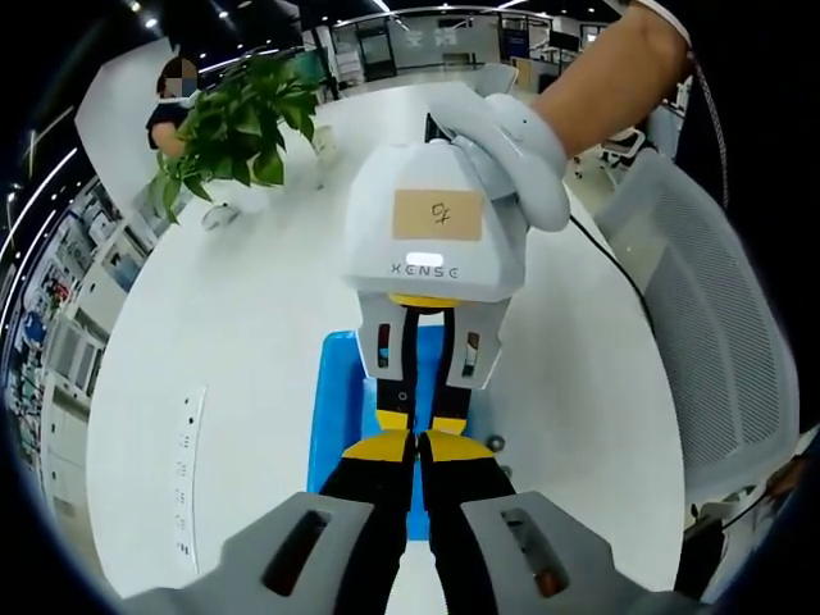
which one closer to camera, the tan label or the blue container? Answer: The tan label is the nearer one.
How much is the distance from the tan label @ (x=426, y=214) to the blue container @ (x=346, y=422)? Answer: They're about 0.21 m apart.
